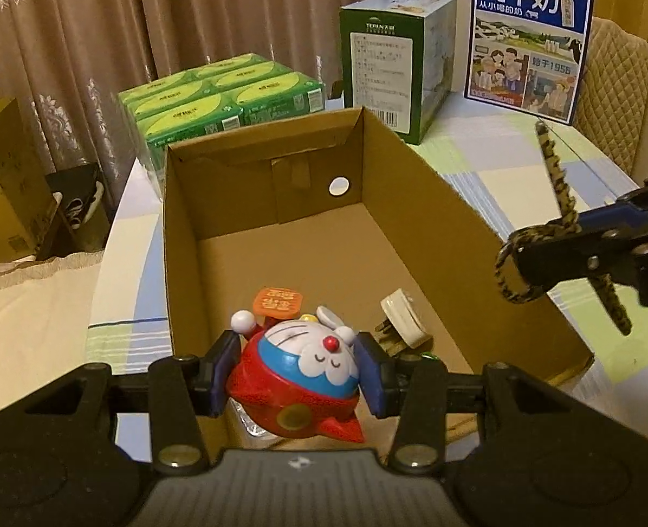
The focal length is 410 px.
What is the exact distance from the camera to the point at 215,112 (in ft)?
1.59

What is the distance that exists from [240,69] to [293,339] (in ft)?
1.98

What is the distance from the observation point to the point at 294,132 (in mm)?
393

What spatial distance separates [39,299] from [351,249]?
2.433 feet

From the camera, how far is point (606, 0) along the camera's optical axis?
0.62m

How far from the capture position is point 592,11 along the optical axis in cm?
47.7

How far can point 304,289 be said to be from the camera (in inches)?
15.78

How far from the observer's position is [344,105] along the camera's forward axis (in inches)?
23.83

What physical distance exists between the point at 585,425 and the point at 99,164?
5.917 feet

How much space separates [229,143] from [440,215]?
0.21 metres

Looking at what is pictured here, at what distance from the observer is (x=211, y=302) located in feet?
1.28

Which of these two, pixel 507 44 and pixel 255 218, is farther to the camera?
pixel 507 44

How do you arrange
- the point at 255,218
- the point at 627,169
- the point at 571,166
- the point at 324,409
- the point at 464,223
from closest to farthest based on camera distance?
the point at 324,409 < the point at 464,223 < the point at 255,218 < the point at 571,166 < the point at 627,169

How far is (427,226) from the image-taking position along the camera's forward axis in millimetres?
349

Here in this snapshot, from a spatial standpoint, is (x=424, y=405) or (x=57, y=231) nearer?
(x=424, y=405)

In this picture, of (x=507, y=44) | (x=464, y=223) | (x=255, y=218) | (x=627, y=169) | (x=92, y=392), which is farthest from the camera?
(x=627, y=169)

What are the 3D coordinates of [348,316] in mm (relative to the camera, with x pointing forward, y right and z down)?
(375, 23, 50)

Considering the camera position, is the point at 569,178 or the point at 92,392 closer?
the point at 92,392

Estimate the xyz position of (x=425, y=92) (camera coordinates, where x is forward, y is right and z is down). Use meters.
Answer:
(0.552, 0.154, -0.251)

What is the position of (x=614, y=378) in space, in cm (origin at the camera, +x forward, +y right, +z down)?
(30.2, 27.8, 11.3)

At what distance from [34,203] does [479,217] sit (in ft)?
3.85

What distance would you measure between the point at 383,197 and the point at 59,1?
57.24 inches

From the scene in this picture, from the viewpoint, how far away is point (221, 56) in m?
1.35
